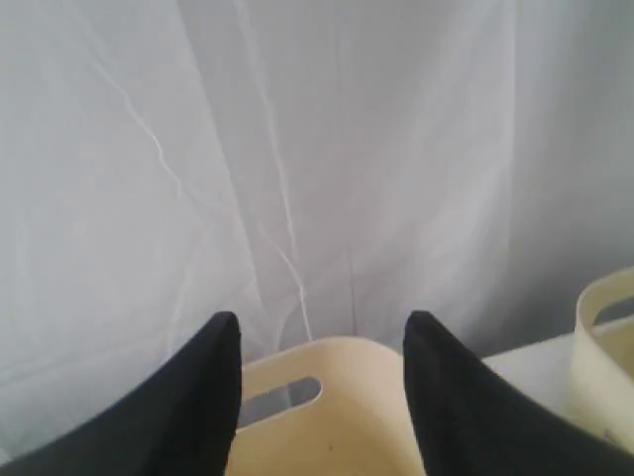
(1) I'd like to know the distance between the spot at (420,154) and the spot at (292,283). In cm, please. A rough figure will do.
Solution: 17
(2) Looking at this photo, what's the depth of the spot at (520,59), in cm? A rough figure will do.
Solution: 40
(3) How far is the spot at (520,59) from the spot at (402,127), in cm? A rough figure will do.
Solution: 11
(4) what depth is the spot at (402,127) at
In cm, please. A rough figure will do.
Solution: 40
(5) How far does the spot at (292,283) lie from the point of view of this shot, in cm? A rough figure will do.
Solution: 46
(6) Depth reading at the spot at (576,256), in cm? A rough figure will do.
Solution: 53
